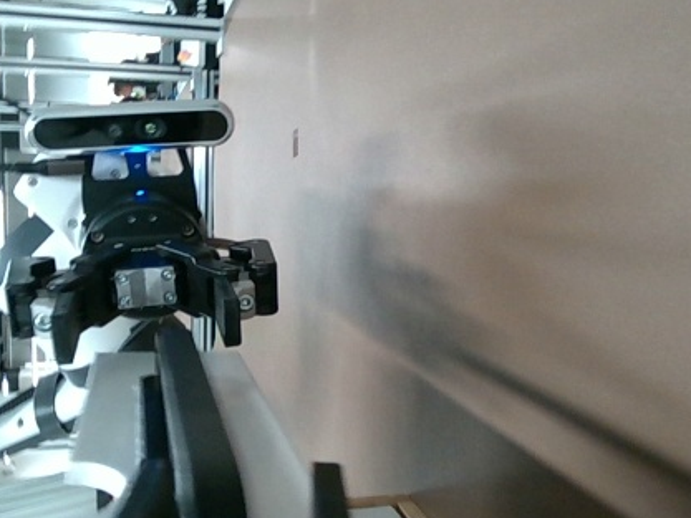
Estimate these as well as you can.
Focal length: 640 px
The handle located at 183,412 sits 15.2 cm from the camera.
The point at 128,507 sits 12.9 cm from the camera.
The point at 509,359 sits 30.5 cm from the camera.
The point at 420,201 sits 39.8 cm from the camera.
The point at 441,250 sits 37.2 cm from the camera.
